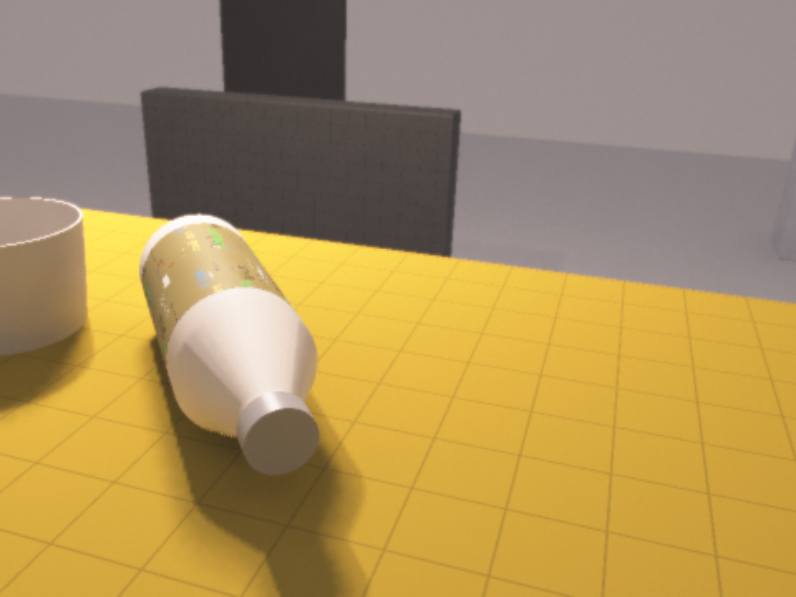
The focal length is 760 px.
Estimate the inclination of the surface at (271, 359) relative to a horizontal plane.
around 31 degrees

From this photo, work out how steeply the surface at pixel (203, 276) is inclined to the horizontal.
around 18 degrees

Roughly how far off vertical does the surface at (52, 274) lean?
around 4 degrees

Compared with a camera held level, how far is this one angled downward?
around 23 degrees

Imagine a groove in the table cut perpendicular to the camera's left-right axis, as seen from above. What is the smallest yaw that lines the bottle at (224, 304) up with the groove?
around 24 degrees

